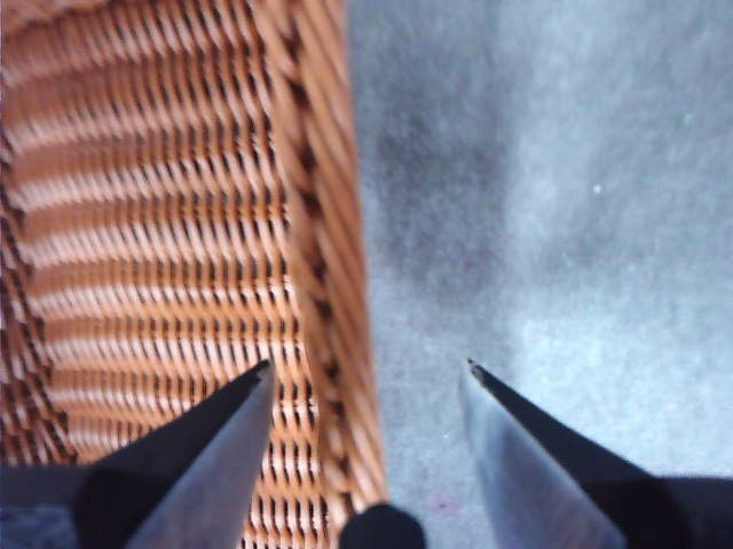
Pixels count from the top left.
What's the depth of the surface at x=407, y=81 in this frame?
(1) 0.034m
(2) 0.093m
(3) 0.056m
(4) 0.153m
(4) 0.153m
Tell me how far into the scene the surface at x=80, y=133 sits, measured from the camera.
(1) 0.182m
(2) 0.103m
(1) 0.182m
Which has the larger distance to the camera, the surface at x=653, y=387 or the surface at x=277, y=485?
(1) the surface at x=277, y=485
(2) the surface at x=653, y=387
(1) the surface at x=277, y=485
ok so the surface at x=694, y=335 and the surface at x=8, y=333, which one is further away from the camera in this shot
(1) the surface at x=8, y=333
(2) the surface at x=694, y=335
(1) the surface at x=8, y=333
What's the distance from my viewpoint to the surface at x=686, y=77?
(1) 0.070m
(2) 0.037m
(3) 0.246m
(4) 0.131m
(4) 0.131m
